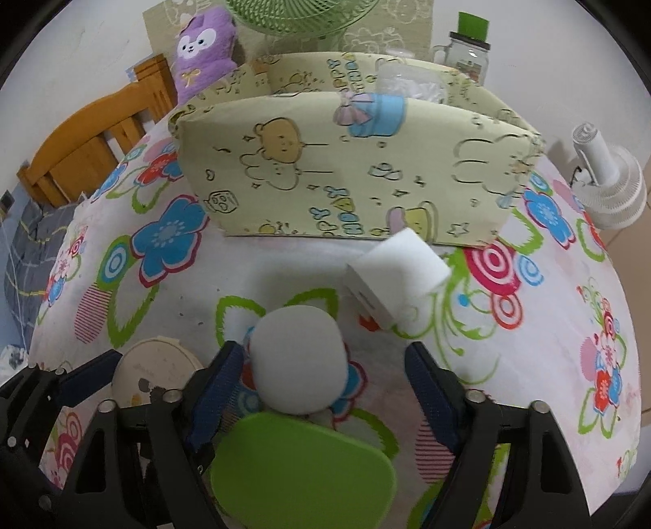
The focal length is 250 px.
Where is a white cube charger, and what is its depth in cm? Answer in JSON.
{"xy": [392, 285], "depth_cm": 12.3}
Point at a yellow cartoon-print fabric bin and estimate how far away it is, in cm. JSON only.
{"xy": [346, 179], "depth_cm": 11.6}
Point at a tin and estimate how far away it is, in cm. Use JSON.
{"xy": [156, 368], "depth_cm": 11.1}
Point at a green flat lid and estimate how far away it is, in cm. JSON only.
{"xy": [303, 467], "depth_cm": 9.5}
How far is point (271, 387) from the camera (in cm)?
10.7
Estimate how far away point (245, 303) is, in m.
0.149
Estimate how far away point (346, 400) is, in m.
0.119
